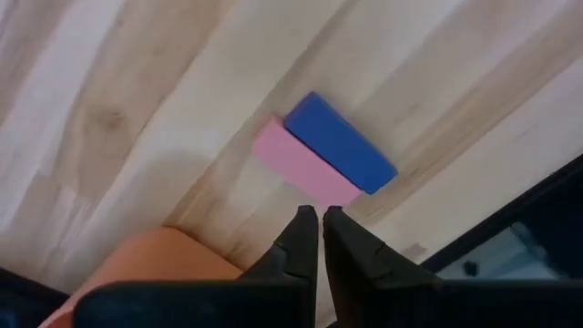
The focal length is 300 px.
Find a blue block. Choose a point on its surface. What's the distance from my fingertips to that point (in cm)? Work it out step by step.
Where the fingertips would meet: pixel (321, 218), depth ≈ 11.0 cm
Blue block: pixel (314, 123), depth ≈ 17.3 cm
Ahead = object depth − fingertip depth = 17.3 − 11.0 = 6.3 cm
Right of the fingertips ≈ 0.2 cm
Down from the fingertips ≈ -4.4 cm
Distance = √(ahead² + right² + down²) = √(6.3² + 0.2² + (-4.4)²) = 7.7 cm
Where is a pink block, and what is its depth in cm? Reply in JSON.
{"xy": [278, 148], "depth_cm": 18.0}
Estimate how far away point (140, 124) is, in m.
0.183
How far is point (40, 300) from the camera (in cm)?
24.6
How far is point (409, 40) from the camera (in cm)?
16.2
